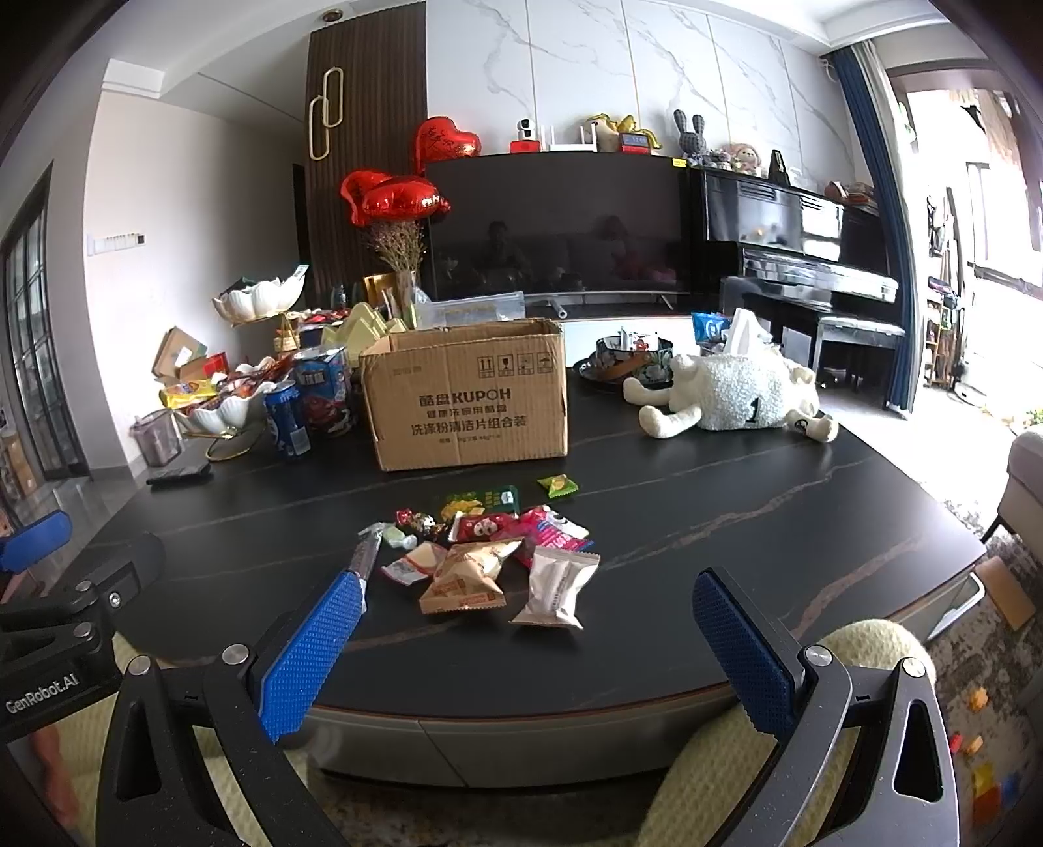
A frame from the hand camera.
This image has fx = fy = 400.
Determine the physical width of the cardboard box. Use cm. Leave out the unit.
23.0
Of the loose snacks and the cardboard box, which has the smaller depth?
loose snacks
